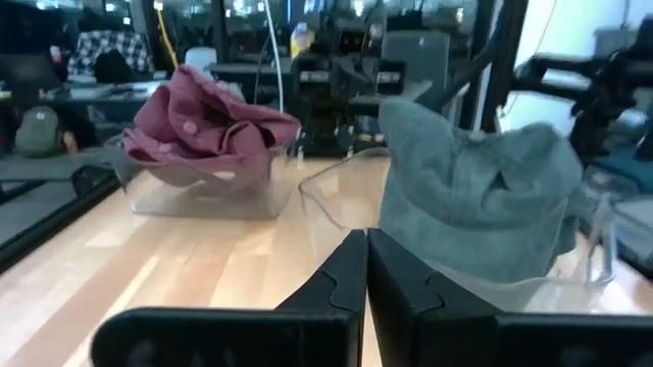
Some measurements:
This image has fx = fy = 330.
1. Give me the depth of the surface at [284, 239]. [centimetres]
It's about 44.7 cm away.
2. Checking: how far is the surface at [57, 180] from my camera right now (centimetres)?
It's about 294.9 cm away.
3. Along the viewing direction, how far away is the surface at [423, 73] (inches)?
Close to 101.7 in.
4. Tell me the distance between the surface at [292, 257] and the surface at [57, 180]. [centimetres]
Somewhere around 350.7 cm.
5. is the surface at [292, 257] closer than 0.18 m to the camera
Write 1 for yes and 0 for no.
0
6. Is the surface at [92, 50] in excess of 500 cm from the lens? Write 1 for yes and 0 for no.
0
